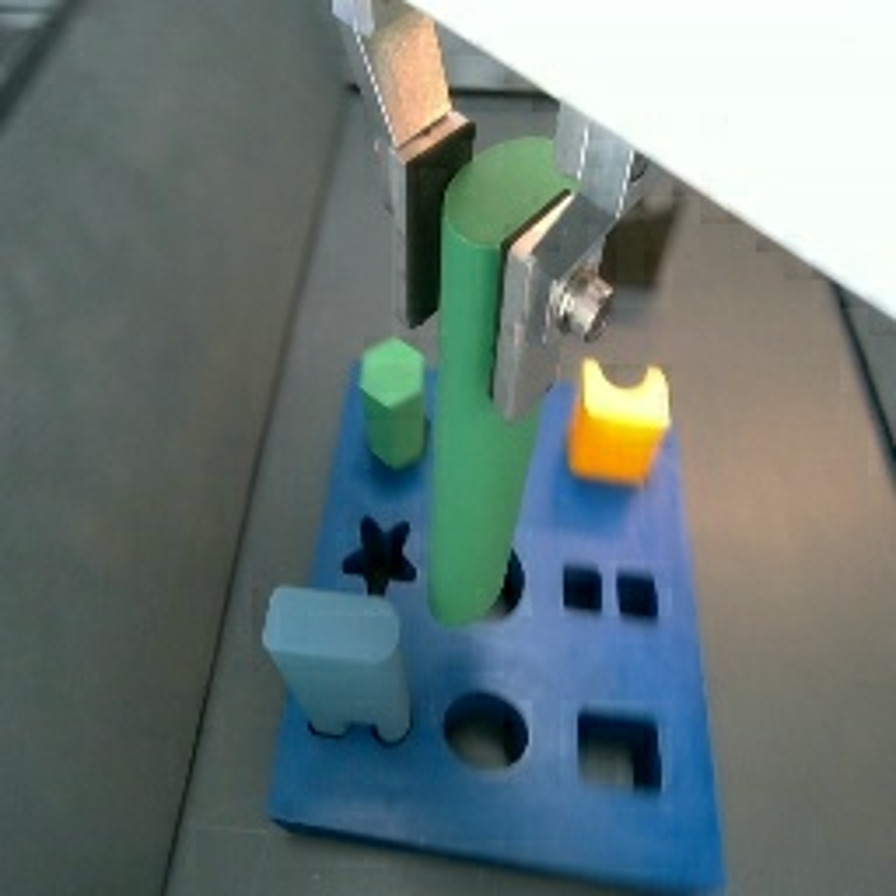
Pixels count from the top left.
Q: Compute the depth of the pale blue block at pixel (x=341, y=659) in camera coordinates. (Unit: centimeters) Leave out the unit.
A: 20.9
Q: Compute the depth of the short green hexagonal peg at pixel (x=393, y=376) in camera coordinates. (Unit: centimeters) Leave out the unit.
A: 33.0
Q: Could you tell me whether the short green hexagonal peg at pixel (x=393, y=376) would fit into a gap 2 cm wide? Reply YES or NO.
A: NO.
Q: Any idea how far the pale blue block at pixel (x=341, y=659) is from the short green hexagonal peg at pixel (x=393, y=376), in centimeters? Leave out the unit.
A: 15.3
